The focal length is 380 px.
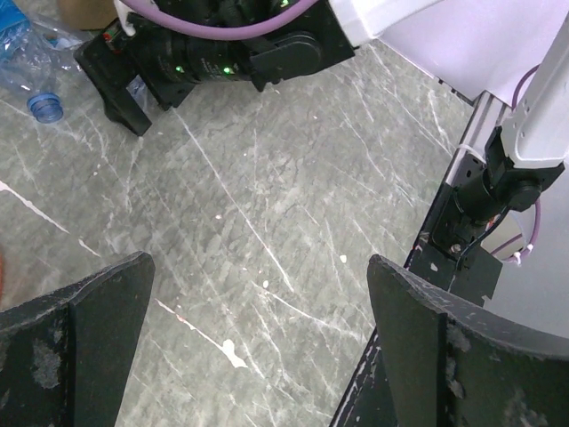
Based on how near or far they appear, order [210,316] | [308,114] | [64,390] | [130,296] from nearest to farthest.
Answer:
[64,390] < [130,296] < [210,316] < [308,114]

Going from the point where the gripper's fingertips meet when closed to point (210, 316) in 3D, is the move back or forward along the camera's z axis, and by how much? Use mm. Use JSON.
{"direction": "forward", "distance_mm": 245}

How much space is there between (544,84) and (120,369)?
420 mm

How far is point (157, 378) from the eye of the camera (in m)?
0.354

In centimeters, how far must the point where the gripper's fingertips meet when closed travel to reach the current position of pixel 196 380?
26.9

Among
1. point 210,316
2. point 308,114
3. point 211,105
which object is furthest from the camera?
point 308,114

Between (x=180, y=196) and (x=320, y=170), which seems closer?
(x=180, y=196)

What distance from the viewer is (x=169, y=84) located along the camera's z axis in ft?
1.299

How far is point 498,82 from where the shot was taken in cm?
71.1

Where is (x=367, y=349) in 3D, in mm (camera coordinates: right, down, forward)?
(93, 153, 434)

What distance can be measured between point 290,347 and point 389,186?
27.3 centimetres

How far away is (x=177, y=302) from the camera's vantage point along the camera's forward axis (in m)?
0.390

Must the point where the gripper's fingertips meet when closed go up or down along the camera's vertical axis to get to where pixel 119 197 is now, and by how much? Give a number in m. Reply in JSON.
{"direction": "up", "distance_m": 0.036}

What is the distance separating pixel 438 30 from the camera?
0.700 metres

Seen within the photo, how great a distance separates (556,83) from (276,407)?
1.315 ft

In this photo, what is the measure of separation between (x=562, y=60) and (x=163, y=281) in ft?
1.391

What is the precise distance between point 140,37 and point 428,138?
0.456m

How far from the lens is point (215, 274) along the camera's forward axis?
1.364 feet

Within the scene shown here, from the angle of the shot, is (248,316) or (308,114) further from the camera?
(308,114)

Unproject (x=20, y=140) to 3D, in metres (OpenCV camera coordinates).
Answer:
(-0.291, -0.081, 0.413)

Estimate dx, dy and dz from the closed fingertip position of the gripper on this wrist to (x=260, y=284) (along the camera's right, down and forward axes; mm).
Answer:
(-18, 60, 278)

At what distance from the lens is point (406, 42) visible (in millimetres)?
742

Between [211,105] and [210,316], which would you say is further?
[211,105]

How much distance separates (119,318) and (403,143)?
556mm

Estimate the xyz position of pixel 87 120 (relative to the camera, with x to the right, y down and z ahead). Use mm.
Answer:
(-234, -110, 448)

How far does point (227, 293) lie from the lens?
0.411 m

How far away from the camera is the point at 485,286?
0.520m
